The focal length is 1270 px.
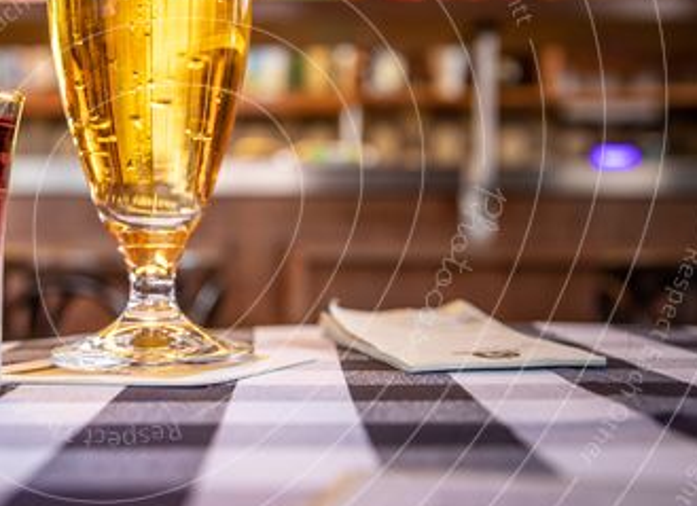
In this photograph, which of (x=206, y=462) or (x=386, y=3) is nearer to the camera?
(x=206, y=462)

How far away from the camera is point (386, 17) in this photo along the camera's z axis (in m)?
2.52

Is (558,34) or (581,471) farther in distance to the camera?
(558,34)

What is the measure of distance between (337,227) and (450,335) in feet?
6.02

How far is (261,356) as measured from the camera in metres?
0.53

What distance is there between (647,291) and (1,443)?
179cm

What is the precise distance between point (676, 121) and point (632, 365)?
191 inches

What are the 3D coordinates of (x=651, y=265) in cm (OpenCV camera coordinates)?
(49, 2, 216)

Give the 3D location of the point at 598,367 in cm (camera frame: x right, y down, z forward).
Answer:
(9, 4, 50)

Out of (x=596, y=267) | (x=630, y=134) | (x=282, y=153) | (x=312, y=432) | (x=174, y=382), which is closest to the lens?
(x=312, y=432)

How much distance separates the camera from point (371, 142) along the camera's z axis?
15.5ft

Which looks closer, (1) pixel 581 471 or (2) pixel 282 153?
(1) pixel 581 471

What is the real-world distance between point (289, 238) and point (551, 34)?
712 millimetres

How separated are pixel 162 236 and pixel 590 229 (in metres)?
2.01

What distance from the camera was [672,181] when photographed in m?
2.46

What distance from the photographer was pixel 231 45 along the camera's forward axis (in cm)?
54

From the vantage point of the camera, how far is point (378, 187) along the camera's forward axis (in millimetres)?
2430

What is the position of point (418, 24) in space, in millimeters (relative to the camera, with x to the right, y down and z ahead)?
(133, -449, 2551)

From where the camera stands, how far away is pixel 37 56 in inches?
166

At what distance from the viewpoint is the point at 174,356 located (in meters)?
0.50

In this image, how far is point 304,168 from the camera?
221cm

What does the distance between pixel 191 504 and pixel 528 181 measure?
217 centimetres

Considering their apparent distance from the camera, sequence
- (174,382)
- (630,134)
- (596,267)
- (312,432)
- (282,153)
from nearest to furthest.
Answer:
1. (312,432)
2. (174,382)
3. (596,267)
4. (282,153)
5. (630,134)
